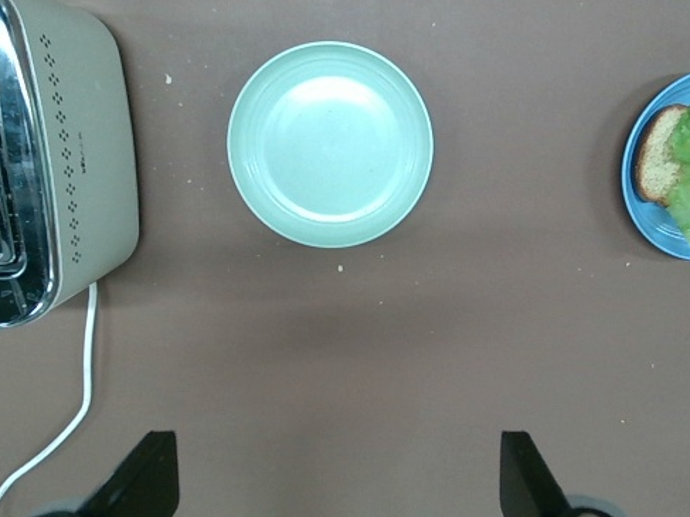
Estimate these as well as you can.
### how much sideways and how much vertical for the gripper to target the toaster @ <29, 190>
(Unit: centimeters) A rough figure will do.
left by 23 cm, up by 7 cm

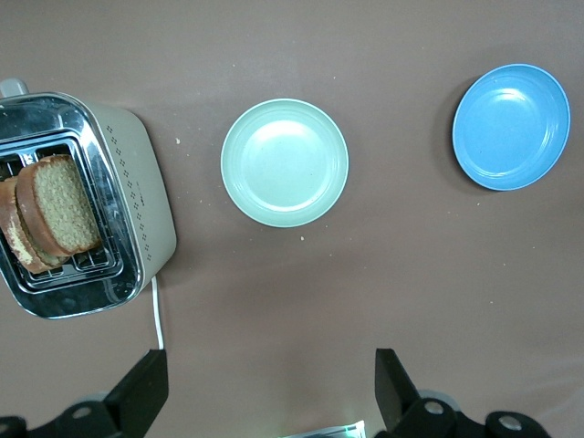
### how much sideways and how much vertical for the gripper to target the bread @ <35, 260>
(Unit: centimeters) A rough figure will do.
left by 26 cm, up by 1 cm

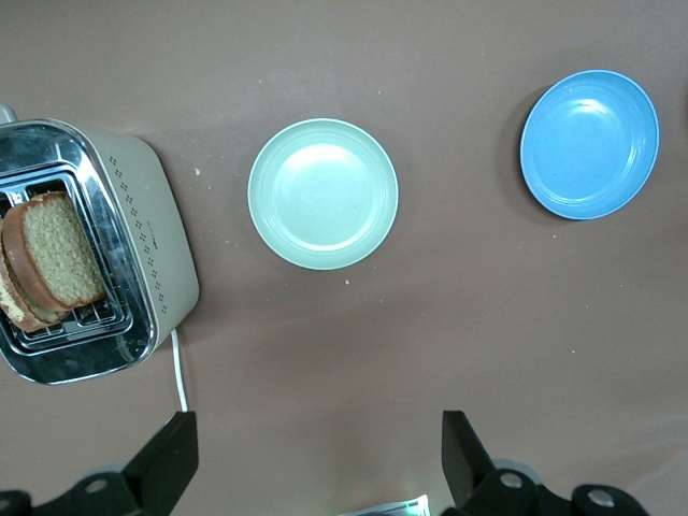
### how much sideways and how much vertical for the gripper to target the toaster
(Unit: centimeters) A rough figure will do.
left by 21 cm, up by 13 cm

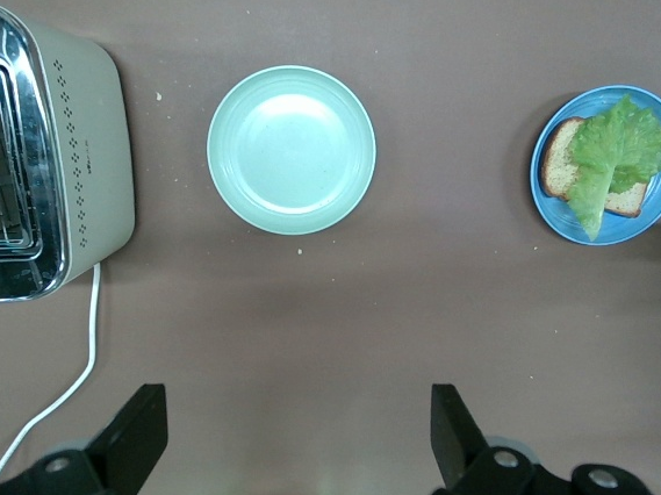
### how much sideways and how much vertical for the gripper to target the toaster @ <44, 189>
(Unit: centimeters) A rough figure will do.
left by 23 cm, up by 7 cm

